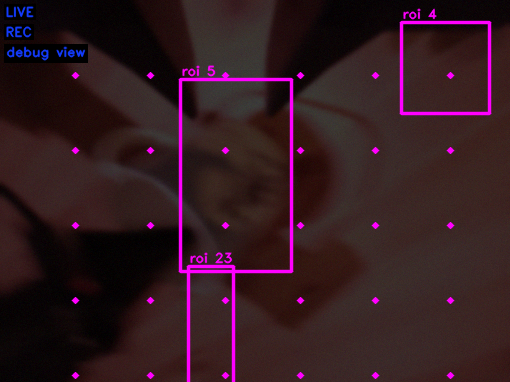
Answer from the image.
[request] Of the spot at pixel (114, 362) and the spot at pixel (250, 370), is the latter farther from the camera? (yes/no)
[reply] no
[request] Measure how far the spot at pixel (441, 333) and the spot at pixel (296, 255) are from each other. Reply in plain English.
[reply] They're about 0.115 metres apart.
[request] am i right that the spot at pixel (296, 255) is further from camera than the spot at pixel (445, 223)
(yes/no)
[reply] yes
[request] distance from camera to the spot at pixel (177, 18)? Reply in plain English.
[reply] Its depth is about 0.105 metres.
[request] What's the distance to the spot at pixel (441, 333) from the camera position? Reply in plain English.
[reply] Around 0.282 metres.
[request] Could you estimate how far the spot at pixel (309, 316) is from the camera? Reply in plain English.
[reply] Estimated at 0.315 metres.
